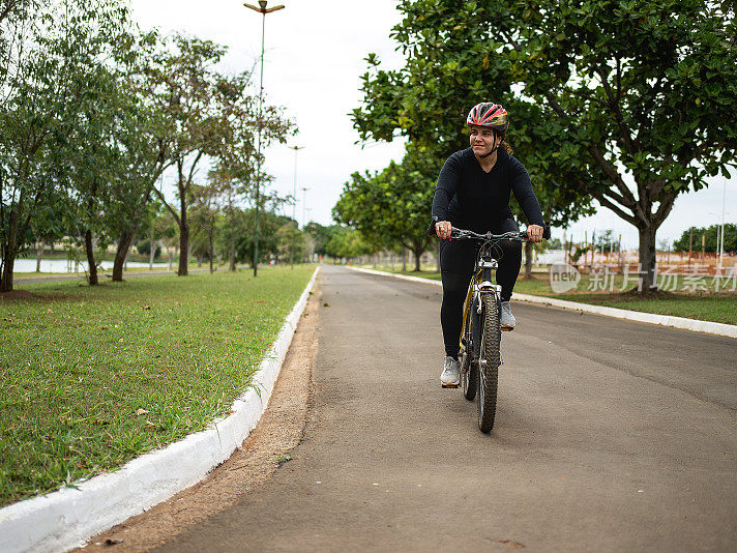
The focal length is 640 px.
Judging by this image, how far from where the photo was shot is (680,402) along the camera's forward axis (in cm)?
502

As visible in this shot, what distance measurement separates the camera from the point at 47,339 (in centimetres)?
681

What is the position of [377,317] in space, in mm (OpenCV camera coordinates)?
(171, 795, 12376)

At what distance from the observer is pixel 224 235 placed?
191 feet

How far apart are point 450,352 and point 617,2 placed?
36.4 feet

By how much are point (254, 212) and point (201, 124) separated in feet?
80.3

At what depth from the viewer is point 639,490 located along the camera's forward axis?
311cm

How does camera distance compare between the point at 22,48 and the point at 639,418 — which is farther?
the point at 22,48

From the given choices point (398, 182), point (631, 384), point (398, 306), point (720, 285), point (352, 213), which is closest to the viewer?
point (631, 384)

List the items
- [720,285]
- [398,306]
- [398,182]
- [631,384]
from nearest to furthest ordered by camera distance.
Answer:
[631,384] → [398,306] → [720,285] → [398,182]

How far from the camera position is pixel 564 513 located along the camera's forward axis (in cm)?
283

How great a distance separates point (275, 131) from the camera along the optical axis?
2426 cm

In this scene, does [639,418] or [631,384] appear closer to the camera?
[639,418]

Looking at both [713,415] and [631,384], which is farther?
[631,384]

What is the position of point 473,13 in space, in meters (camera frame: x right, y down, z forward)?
(2.40, -5.99, 14.52)

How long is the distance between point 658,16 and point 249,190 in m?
27.3

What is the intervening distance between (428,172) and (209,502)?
93.6 ft

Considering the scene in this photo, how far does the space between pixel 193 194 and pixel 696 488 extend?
1317 inches

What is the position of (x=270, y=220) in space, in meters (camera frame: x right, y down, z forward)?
(-6.81, -3.93, 44.22)

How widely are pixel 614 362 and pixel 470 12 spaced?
406 inches

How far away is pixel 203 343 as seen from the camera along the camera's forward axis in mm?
6933

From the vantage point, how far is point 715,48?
12.6 m

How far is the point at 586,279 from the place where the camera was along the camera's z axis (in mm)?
27312
